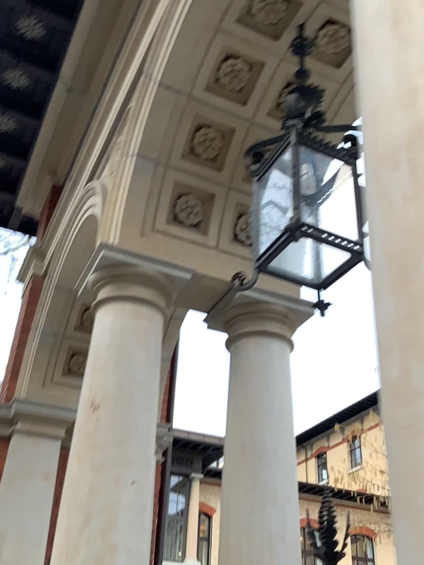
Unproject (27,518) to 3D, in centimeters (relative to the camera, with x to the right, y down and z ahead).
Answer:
(-126, 162, 454)

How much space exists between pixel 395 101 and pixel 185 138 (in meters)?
2.44

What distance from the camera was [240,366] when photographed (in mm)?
3293

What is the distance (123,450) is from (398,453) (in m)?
2.06

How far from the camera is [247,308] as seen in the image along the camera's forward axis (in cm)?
343

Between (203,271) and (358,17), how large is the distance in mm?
2044

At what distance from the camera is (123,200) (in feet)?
11.2

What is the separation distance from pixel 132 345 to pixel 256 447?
74 cm

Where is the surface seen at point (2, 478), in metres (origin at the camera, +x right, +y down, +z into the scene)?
(-1.48, 1.39, 4.70)

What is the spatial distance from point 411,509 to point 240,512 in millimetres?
2221

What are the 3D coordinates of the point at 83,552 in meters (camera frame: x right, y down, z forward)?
(-0.50, 1.05, 2.56)

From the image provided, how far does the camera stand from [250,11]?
10.5ft

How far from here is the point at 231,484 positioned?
301cm

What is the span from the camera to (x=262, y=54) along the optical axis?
3.34 meters

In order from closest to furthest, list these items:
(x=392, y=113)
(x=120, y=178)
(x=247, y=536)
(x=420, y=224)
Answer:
(x=420, y=224) → (x=392, y=113) → (x=247, y=536) → (x=120, y=178)

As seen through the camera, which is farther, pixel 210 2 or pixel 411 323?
pixel 210 2

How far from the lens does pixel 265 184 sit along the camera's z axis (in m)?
2.72

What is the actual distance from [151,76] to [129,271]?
1015 mm

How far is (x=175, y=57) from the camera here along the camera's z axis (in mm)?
3315

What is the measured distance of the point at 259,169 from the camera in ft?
9.06

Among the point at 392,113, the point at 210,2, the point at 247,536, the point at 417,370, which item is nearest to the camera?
the point at 417,370

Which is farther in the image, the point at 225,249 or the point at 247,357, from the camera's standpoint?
the point at 225,249

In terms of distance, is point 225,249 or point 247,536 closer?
point 247,536
